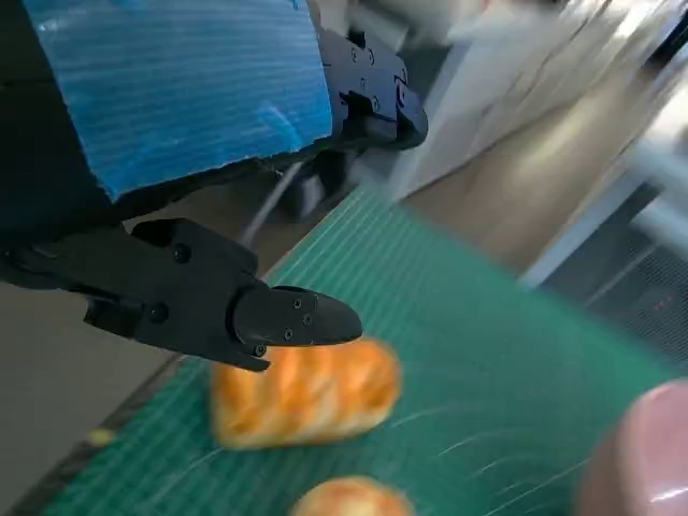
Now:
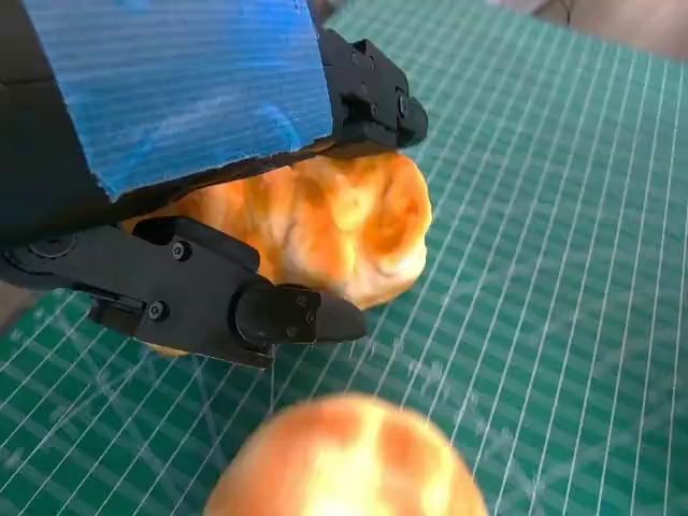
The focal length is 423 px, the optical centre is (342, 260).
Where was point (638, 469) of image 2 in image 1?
out of view
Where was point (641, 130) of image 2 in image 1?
[499, 325]
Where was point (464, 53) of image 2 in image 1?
[404, 256]
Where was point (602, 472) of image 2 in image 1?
out of view
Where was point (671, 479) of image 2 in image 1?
out of view
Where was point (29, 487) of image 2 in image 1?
out of view
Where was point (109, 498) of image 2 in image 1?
out of view
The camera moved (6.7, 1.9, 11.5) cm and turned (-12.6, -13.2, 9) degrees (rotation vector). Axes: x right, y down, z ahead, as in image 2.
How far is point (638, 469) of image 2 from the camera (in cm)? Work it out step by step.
Same point in image 1: out of view, so can't triangulate
Depth ≈ 13.7 cm
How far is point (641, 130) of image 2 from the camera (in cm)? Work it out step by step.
Same point in image 1: (499, 325)
Lens distortion: small
Corrected for the turn = (499, 325) rotated by (12.6, 13.2, -9) degrees = (624, 197)
Disparity in y = 197 - 130 = 67 px
Pixels from centre = 197 - 260 = -63 px
Depth = (focal length * move down - pixels from centre * move ahead) / disparity = (423 * 1.9 - (-63) * 11.5) / 67 = (803.7 - (-724.5)) / 67 = 1528.2 / 67 = 22.8 cm
